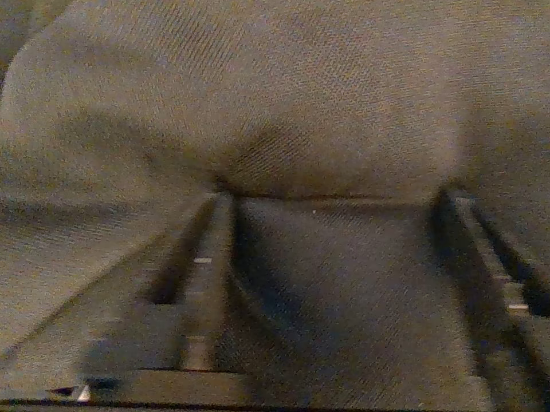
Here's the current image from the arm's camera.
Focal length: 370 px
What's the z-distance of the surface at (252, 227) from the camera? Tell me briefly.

Somewhere near 0.100 metres.

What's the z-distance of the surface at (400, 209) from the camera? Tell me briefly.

0.099 metres or so.

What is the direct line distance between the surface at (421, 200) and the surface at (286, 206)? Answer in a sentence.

My estimate is 0.038 metres.

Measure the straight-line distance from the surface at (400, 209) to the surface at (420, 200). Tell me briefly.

Around 0.006 metres.

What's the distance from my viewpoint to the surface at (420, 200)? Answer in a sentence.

The camera is 0.098 metres from the surface at (420, 200).

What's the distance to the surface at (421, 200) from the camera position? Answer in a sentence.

It's about 0.098 metres away.

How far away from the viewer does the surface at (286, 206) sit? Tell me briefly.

Maybe 0.104 metres.

